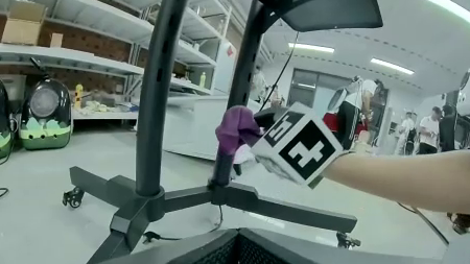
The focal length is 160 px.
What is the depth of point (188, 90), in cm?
209.9
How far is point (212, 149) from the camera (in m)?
0.89
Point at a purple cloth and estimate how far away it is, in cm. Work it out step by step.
Pixel: (237, 128)
Endpoints: (218, 138), (254, 120)
Size in the image = sqrt((254 - 218)^2 + (138 - 120)^2) = 40 px
Real size ≈ 8.4 cm
Depth = focal length * real size / size in the image = 160 * 8.4 / 40 = 33.6 cm
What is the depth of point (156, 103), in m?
0.25
